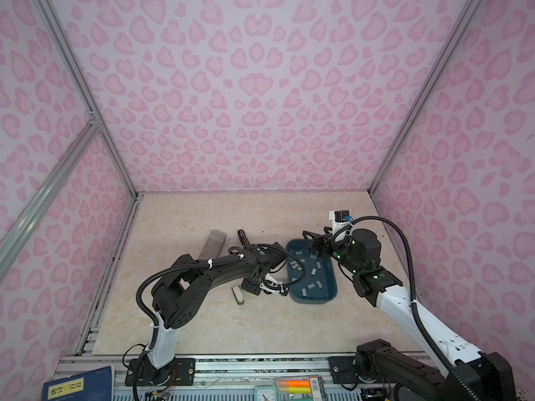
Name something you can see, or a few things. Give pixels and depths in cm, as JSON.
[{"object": "teal plastic tray", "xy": [317, 284], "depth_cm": 92.2}]
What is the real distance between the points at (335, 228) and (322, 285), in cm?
30.5
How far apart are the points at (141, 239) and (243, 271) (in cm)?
61.8
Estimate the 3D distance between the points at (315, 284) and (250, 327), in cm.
28.3
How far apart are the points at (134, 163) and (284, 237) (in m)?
0.75
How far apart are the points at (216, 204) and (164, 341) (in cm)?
70.3
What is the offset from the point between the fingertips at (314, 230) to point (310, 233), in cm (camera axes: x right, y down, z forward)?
-3.0, 0.6, -6.0
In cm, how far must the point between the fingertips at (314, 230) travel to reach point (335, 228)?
10.7
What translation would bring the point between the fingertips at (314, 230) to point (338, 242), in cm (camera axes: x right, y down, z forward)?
3.9, 2.8, -10.5
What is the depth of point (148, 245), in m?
1.05
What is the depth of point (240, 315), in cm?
86.0
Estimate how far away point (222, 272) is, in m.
0.55
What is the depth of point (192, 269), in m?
0.54
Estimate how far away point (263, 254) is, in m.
0.68
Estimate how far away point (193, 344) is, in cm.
80.7
